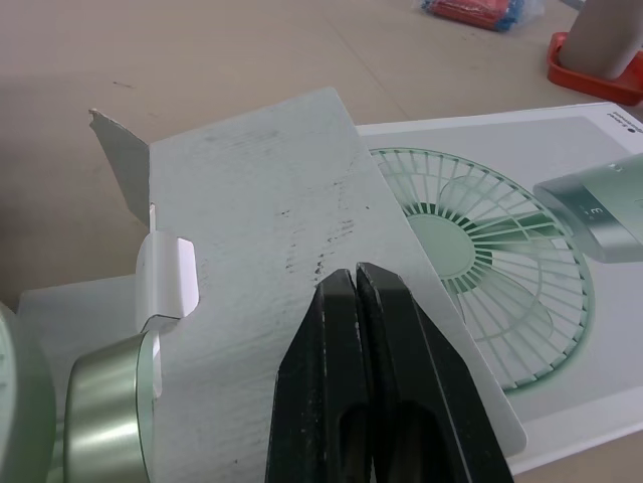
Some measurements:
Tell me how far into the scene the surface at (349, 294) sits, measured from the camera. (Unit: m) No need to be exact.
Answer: About 0.08 m.
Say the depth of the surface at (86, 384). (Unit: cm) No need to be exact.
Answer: About 12 cm.
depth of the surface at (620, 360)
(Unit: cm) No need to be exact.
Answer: Approximately 12 cm.
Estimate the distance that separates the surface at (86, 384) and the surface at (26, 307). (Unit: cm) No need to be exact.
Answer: ~11 cm
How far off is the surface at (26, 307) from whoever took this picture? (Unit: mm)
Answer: Maybe 202 mm.
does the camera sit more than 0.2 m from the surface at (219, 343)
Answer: no
